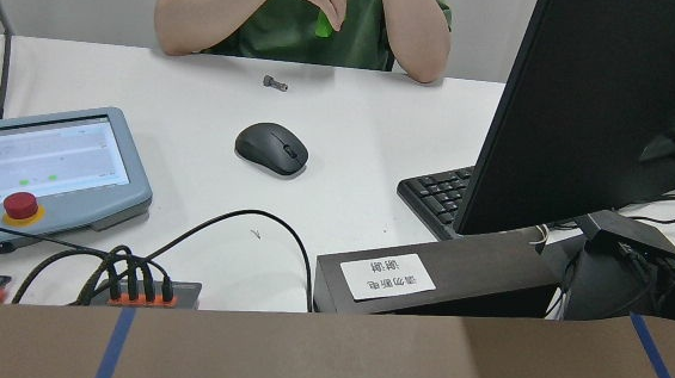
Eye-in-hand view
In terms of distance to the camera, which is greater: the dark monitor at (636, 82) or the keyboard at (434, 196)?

the keyboard

